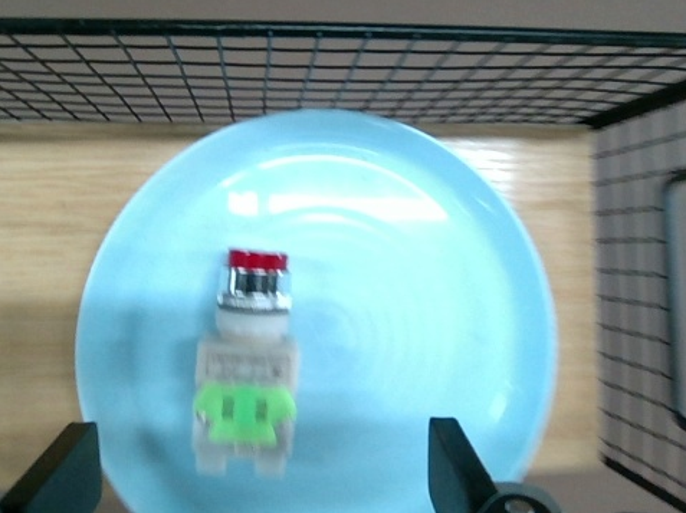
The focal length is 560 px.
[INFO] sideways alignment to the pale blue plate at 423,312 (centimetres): 6.3 right
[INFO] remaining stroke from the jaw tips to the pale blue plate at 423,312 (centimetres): 8.1
